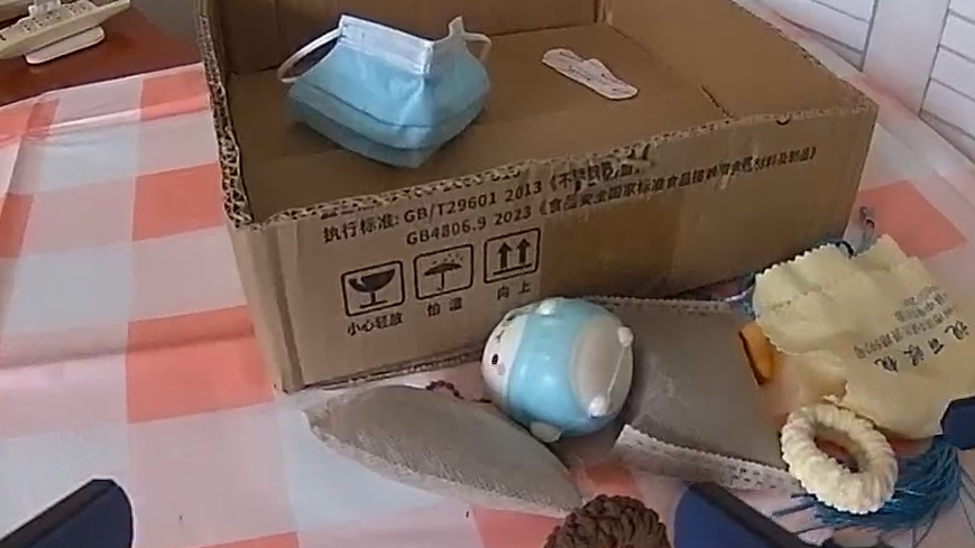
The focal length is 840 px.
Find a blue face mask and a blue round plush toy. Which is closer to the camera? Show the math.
Blue face mask: at (388, 91), depth ≈ 34.9 cm
Blue round plush toy: at (557, 369), depth ≈ 24.8 cm
Depths: 24.8 < 34.9
Closer: blue round plush toy
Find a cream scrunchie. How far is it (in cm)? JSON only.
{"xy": [840, 455], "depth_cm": 25.2}
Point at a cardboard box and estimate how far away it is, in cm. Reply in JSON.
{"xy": [582, 223], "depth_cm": 27.6}
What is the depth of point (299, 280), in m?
0.257
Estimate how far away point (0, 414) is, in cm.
28.4
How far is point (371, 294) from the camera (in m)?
0.269
